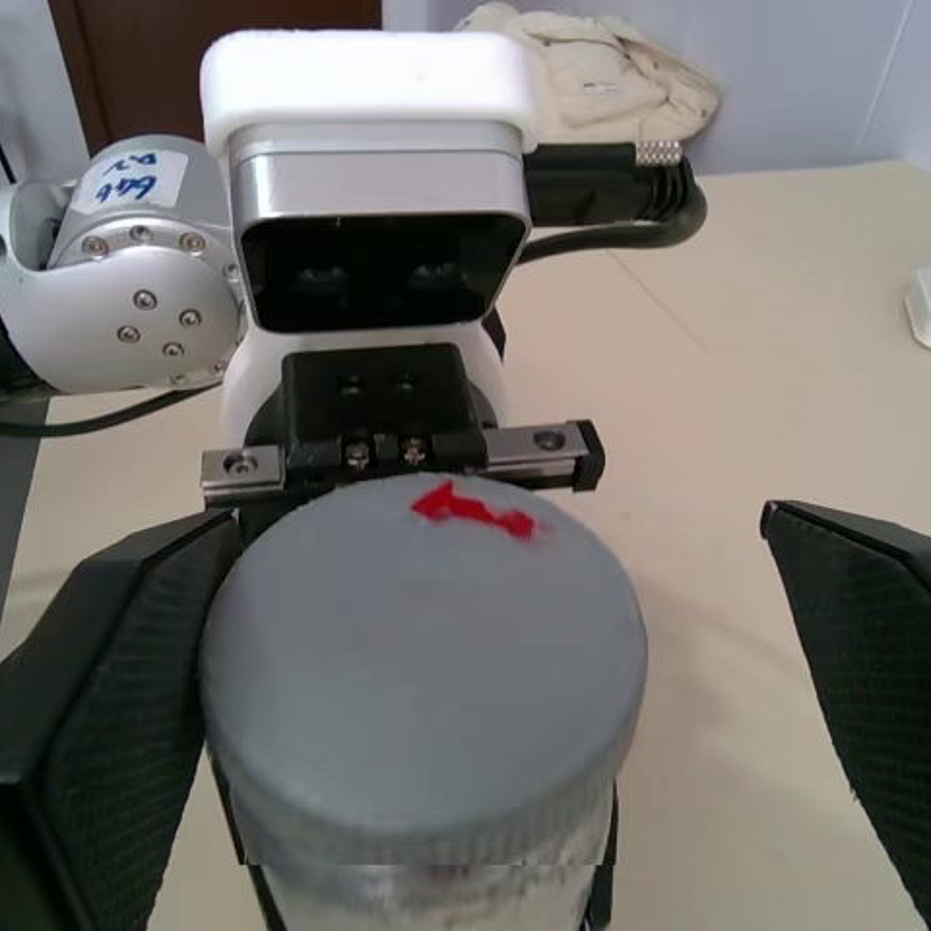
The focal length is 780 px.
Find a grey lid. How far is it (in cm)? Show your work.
Location: (423, 687)
Edges: (202, 669), (644, 669)
Size in pixels = 644 - 202 = 442 px
Real size ~ 4.7 cm
Distance = focal length * real size / size in pixels = 780 * 4.7 / 442 = 8.3 cm
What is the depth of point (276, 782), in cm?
7.1
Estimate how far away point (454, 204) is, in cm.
10.5
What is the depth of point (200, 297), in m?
0.203
